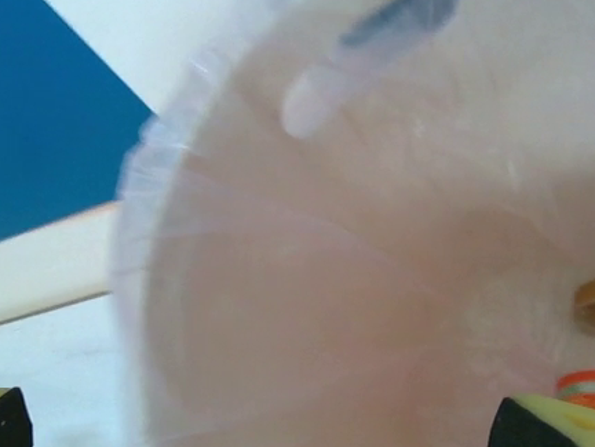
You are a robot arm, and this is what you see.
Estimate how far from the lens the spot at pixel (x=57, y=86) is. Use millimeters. 328 mm.
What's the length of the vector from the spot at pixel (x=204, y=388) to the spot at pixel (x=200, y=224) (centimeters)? 5.6 cm.
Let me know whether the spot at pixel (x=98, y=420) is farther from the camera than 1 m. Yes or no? No.
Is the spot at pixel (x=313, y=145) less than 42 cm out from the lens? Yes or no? Yes.
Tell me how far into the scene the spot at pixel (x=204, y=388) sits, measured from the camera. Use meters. 0.182 m.
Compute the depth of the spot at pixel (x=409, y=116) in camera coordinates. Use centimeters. 24.9 cm.
